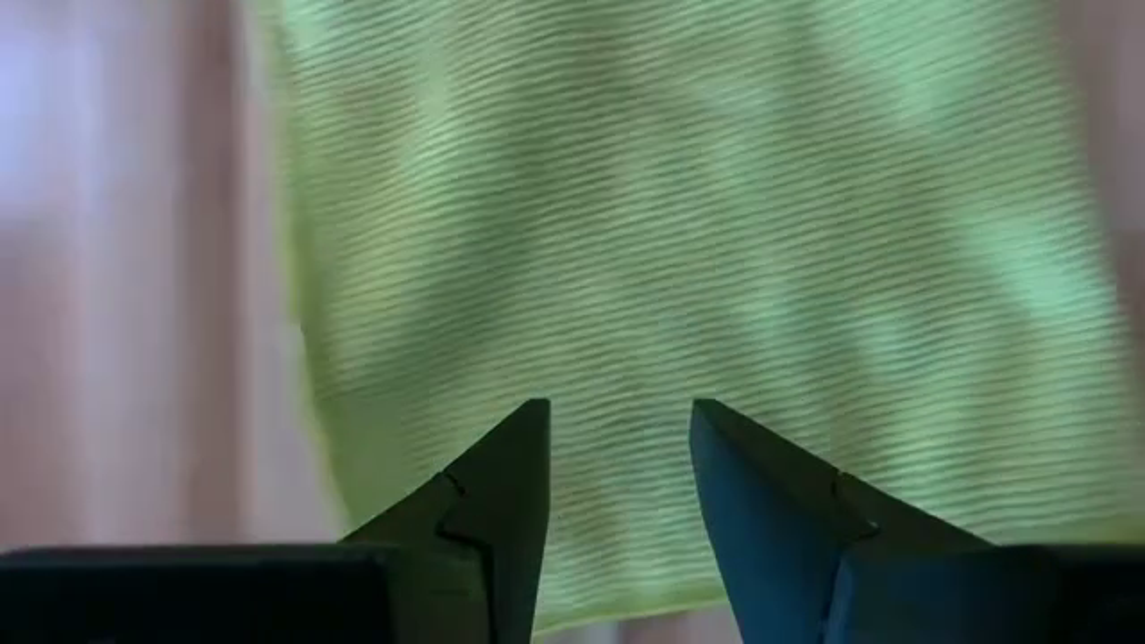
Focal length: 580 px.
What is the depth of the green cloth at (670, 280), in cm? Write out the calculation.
Physical size: about 16.0 cm
Edges: (303, 328), (1098, 225)
Apparent size = sqrt((1098 - 303)^2 + (328 - 225)^2) = 802 px
Distance from the camera = focal length * physical size / apparent size = 580 * 16.0 / 802 = 11.6 cm
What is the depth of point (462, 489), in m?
0.069
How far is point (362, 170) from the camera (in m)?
0.123
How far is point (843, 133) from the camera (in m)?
0.112
